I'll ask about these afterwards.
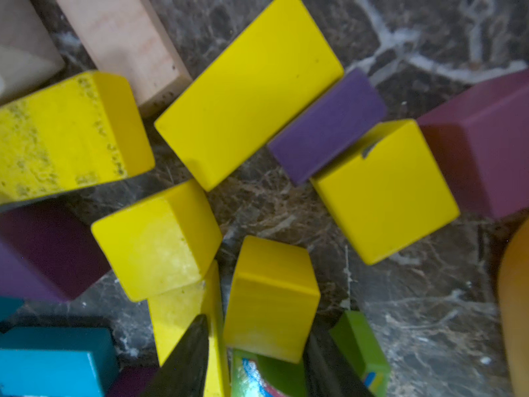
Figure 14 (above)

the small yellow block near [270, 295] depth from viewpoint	7.9 cm
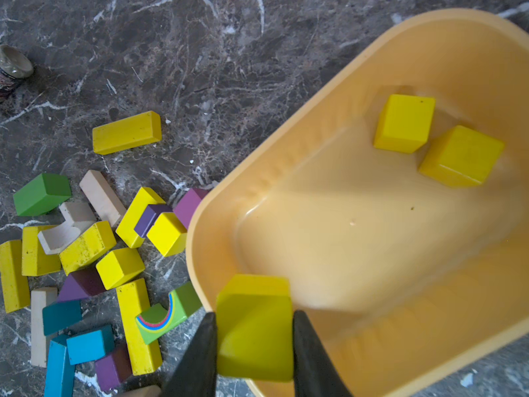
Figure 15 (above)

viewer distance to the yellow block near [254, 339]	8.3 cm
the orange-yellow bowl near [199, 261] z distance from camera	17.5 cm
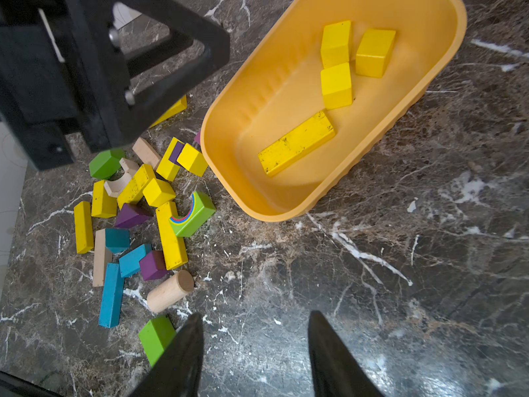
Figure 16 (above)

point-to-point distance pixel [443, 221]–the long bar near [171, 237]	32.0 cm
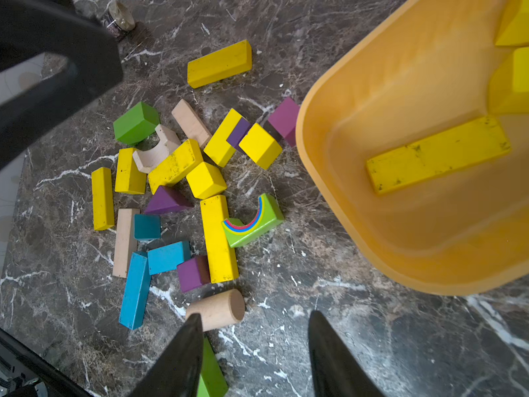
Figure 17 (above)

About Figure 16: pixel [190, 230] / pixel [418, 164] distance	28.0 cm
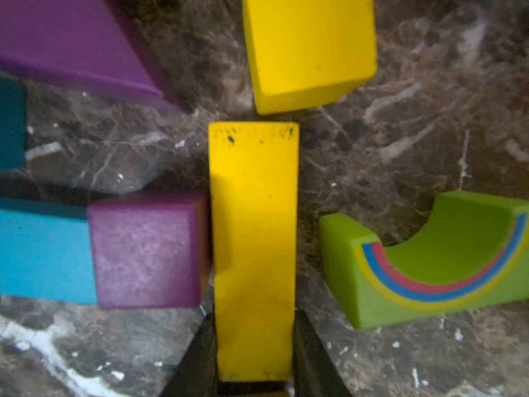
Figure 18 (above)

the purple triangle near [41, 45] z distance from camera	4.9 cm
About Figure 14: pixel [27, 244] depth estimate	8.0 cm
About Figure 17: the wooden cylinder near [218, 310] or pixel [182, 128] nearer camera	the wooden cylinder near [218, 310]
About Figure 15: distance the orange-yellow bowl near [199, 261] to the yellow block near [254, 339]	10.3 cm
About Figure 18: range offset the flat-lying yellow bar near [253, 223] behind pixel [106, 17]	2.6 cm
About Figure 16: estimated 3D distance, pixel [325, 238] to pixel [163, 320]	24.2 cm
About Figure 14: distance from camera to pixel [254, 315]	8.1 cm
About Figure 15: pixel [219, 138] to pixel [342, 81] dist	13.7 cm
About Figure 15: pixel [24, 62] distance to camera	30.9 cm
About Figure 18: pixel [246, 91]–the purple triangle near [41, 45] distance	5.7 cm
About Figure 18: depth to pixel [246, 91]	8.3 cm
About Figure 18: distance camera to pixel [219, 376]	8.6 cm
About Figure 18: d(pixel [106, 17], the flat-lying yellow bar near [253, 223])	6.3 cm
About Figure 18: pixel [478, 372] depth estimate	11.2 cm
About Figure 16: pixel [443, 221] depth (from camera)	21.4 cm
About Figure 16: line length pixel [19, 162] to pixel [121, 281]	57.1 cm
